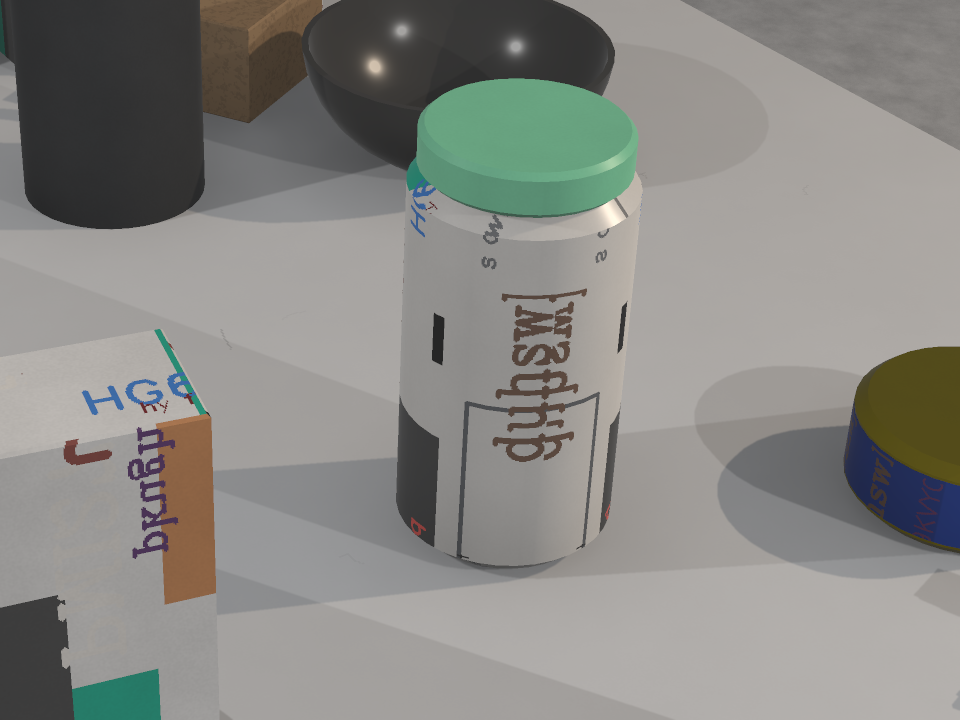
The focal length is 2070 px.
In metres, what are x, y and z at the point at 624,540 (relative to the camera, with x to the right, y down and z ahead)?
(0.049, 0.061, 0.697)

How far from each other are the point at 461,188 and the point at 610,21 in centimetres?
47.3

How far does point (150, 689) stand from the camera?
1.607 ft

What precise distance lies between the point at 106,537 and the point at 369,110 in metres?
0.425

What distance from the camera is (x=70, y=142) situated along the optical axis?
83.5cm

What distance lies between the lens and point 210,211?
87.2 cm

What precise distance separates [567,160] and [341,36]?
1.163 feet

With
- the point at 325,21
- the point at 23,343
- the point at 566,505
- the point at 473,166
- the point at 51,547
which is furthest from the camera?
the point at 325,21

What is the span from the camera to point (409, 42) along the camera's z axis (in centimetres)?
96.2

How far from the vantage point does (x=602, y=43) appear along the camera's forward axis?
919 mm

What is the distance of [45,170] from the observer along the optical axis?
2.786ft

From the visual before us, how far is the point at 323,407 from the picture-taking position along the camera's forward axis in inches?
29.69

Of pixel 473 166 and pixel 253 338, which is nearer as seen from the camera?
pixel 473 166

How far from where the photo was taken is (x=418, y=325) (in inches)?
25.29

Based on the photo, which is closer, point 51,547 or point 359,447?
point 51,547

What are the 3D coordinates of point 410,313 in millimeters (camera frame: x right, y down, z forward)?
(-22, -15, 646)

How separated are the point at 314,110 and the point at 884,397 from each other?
13.76 inches
